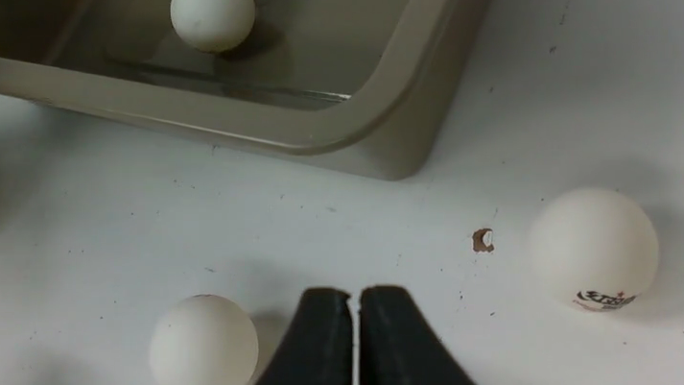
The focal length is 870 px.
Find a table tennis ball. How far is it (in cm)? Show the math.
Location: (594, 245)
Edge pixels: (529, 250), (658, 250)
Span in pixels = 658 - 529 = 129 px
Physical span ≈ 4.0 cm
Depth = focal length × physical span / span in pixels = 870 × 4.0 / 129 = 27.0 cm
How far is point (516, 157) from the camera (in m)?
0.340
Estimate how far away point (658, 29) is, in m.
0.346
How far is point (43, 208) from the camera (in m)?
0.432
